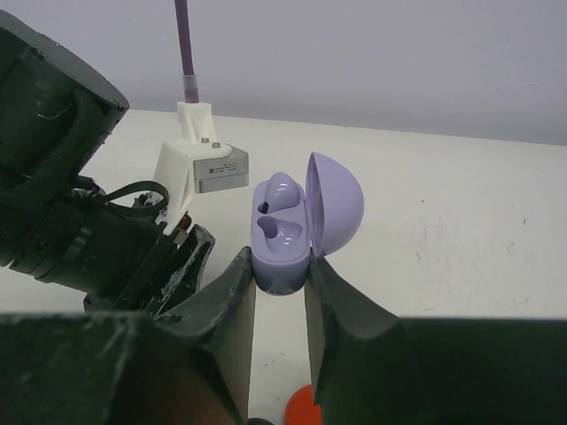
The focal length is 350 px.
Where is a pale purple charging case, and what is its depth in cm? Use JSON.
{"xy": [325, 220], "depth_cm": 10.6}
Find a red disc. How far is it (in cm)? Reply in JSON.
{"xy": [302, 412], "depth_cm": 24.2}
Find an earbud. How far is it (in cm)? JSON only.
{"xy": [282, 189], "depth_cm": 13.1}
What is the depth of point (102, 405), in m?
0.029
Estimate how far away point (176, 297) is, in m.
0.223
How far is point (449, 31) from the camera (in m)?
0.498
